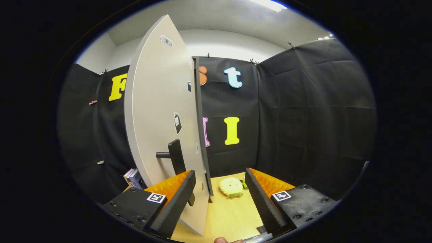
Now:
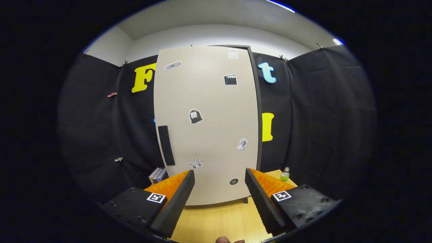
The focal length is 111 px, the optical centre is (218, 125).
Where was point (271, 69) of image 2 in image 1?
[238, 73]
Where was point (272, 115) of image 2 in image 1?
[237, 119]
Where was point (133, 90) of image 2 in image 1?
[109, 98]
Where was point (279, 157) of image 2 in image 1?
[249, 159]
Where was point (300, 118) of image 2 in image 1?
[268, 121]
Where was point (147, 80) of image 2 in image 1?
[122, 89]
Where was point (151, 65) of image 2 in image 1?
[126, 75]
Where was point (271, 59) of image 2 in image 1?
[240, 64]
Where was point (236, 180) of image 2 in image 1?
hidden
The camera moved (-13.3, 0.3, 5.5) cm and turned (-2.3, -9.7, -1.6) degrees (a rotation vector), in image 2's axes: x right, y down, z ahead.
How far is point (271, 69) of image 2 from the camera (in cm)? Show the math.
In image 1: (238, 73)
Lens distortion: too large to triangulate
Depth by eye ≈ 80.7 cm
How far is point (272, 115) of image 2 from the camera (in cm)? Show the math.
In image 1: (237, 119)
Lens distortion: too large to triangulate
Depth by eye ≈ 87.1 cm
